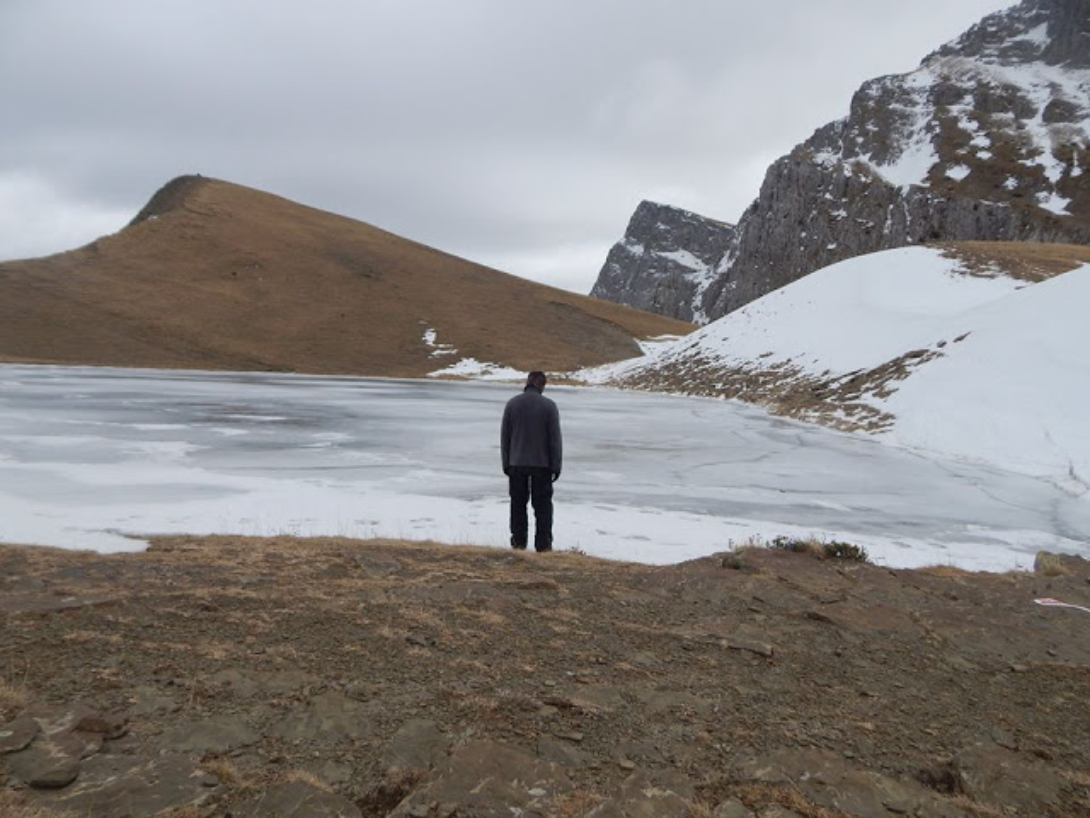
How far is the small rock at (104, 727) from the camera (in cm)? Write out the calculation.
Endpoints: (75, 722), (127, 731)
Real size ≈ 22.9 cm
Apparent size = √((127 − 75)² + (731 − 722)²) = 53 px
Focal length ≈ 730 px
Distance = focal length × real size / apparent size = 730 × 22.9 / 53 = 315.4 cm
